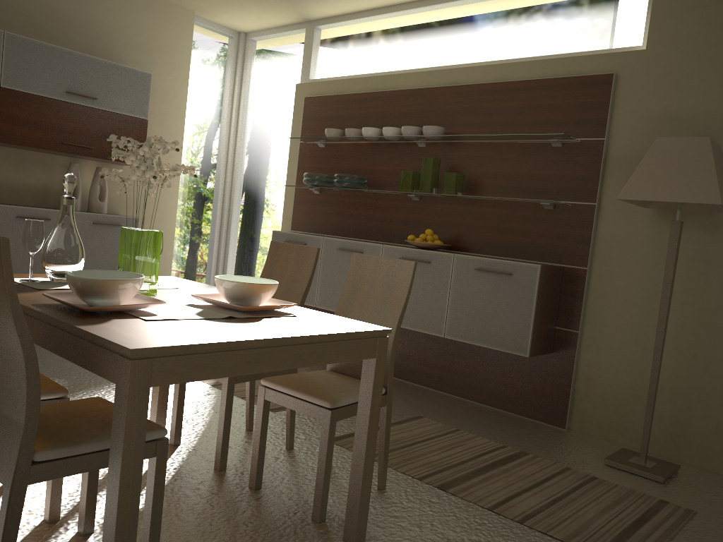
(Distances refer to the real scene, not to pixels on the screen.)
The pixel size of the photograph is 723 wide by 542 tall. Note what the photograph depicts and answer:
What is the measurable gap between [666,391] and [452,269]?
4.81 ft

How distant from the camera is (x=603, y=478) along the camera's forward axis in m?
3.20

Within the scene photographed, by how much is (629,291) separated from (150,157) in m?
2.89

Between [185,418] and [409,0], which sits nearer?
[185,418]

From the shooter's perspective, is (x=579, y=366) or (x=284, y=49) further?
(x=284, y=49)

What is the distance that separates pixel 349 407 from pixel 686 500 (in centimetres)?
182

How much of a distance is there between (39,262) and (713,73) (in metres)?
4.76

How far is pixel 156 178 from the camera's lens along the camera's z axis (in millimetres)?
2206

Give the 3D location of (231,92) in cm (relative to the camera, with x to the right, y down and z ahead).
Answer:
(-134, -185, 646)

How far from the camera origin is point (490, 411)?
4.26m

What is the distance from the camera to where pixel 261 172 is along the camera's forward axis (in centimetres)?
626

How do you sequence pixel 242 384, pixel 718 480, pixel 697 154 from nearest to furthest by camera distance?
pixel 697 154
pixel 718 480
pixel 242 384

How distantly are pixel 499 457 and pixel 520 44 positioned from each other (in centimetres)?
285

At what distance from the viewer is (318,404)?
7.86 feet

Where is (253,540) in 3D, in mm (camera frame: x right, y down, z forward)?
(-380, 950, 2208)

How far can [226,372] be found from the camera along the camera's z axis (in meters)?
1.71

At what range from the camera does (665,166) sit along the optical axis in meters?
3.22

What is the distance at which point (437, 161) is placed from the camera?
450cm

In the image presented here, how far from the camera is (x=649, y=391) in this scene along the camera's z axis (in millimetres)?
3403

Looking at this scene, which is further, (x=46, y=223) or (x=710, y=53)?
(x=46, y=223)

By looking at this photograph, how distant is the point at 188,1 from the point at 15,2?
1446mm

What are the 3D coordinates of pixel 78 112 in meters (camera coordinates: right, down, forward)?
(-2.21, -1.24, 4.89)

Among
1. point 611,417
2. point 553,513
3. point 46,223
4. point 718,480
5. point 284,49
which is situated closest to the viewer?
point 553,513
